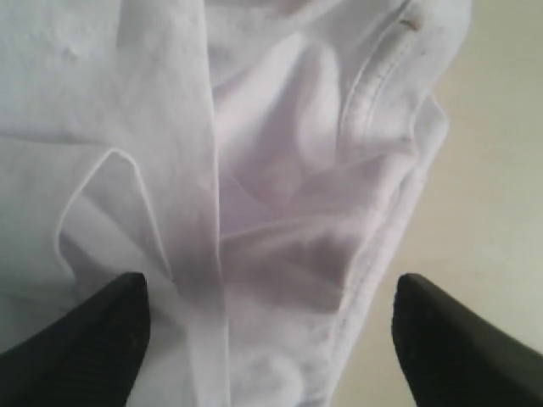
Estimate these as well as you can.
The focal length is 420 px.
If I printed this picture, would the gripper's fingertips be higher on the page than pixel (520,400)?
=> Yes.
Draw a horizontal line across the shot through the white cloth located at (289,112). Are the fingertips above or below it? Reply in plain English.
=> The fingertips appear below the white cloth located at (289,112) in the shot.
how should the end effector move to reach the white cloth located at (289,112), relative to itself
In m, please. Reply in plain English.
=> The TCP reaches the white cloth after a tool-frame translation of 0.007 metres right, 0.047 metres up and 0.037 metres forward.
